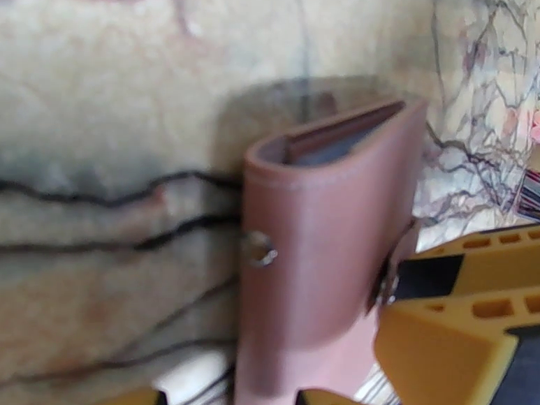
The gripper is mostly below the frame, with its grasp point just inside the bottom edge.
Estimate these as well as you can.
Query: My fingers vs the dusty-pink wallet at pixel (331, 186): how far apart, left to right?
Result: Right by 0.9 inches.
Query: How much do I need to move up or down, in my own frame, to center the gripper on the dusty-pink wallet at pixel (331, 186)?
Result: Up by 1.8 inches.
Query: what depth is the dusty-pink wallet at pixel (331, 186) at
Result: 3.1 inches.
